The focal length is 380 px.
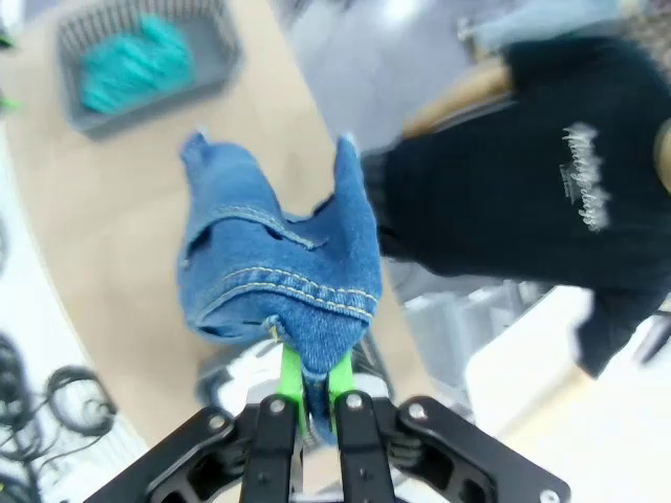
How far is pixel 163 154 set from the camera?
0.62 metres

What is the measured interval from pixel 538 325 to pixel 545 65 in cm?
74.5

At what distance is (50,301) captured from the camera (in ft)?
2.19

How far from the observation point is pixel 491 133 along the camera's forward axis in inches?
21.28

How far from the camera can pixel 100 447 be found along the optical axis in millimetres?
699

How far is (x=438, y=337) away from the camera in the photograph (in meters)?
1.81

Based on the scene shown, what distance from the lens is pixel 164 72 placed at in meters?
0.53

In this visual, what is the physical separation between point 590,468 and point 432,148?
169.7 cm

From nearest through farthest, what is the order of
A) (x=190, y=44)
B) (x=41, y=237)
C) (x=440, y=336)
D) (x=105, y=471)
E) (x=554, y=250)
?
1. (x=554, y=250)
2. (x=41, y=237)
3. (x=190, y=44)
4. (x=105, y=471)
5. (x=440, y=336)

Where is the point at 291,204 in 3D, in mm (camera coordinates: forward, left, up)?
(709, 82, 104)

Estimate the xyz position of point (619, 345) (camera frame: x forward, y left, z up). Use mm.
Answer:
(464, -437, -131)

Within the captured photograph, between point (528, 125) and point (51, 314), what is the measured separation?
97.2 centimetres

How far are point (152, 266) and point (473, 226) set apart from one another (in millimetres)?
559

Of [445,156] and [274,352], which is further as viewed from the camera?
[445,156]

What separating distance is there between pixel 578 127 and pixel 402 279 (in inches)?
56.18

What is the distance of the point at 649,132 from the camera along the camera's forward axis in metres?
0.33

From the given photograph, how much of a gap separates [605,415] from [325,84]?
219.8 centimetres

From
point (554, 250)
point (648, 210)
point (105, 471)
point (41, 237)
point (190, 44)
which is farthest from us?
point (105, 471)

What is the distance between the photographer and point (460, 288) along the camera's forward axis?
196.0 cm

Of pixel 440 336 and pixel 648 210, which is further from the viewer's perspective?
pixel 440 336

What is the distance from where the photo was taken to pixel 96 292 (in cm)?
58.7

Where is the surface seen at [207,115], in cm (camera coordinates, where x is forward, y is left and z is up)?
(64.6, 23.8, 26.7)

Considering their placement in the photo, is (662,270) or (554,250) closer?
(662,270)
